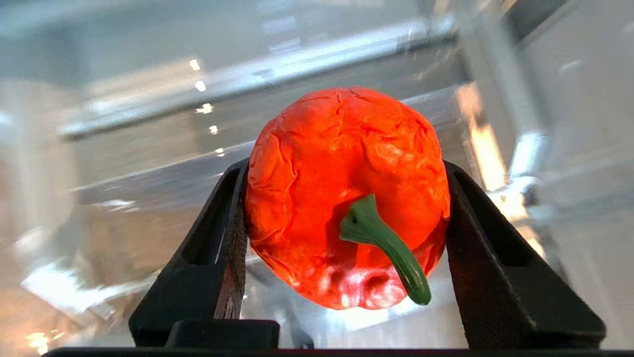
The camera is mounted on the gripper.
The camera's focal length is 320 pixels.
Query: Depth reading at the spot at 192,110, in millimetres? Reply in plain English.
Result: Somewhere near 388 millimetres.
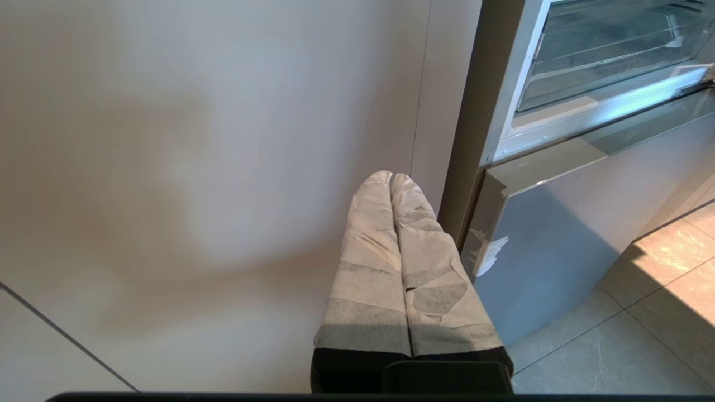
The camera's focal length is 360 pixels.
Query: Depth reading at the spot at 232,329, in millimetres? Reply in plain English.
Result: Somewhere near 537 millimetres.
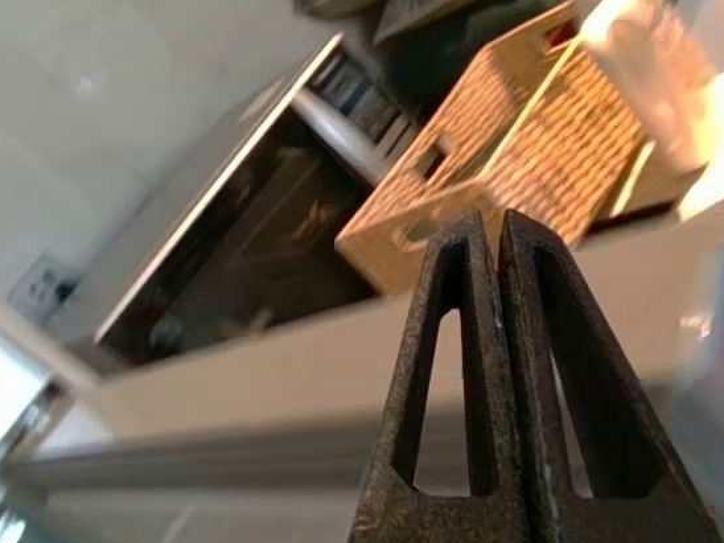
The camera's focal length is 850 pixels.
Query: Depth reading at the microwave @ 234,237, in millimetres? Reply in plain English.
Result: Somewhere near 1060 millimetres.
